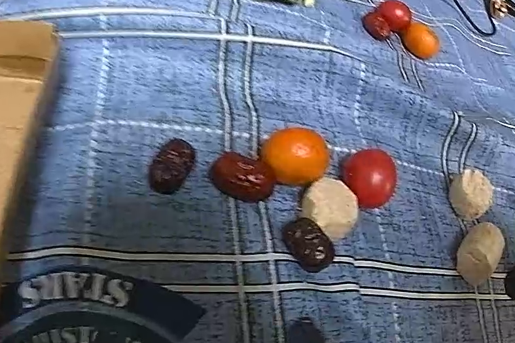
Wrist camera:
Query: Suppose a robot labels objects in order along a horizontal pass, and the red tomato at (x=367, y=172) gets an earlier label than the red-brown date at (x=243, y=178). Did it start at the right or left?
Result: right
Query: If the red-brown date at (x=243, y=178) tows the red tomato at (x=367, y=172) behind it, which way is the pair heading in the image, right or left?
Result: left
